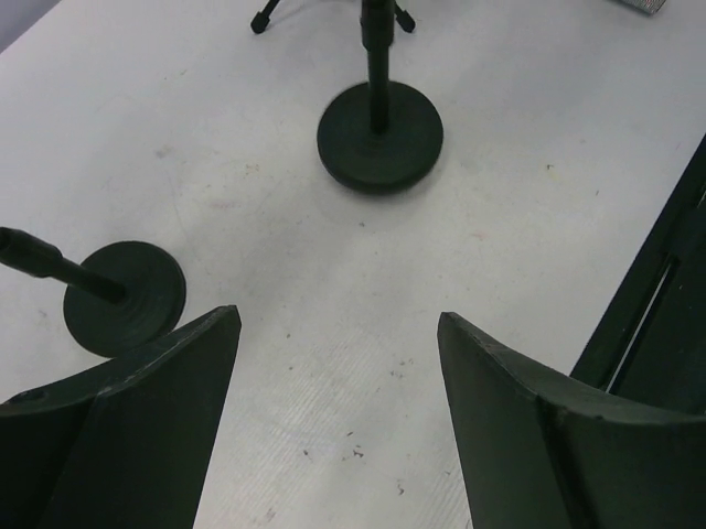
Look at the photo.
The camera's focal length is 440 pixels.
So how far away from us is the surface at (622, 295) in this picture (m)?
It's roughly 0.379 m from the lens.
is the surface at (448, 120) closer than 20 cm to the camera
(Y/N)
N
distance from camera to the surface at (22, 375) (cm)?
Around 38.5 cm.
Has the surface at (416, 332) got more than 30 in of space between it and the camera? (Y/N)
N
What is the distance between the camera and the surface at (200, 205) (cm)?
Around 42.7 cm.
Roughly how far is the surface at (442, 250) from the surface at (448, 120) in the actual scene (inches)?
Just about 5.6 in.
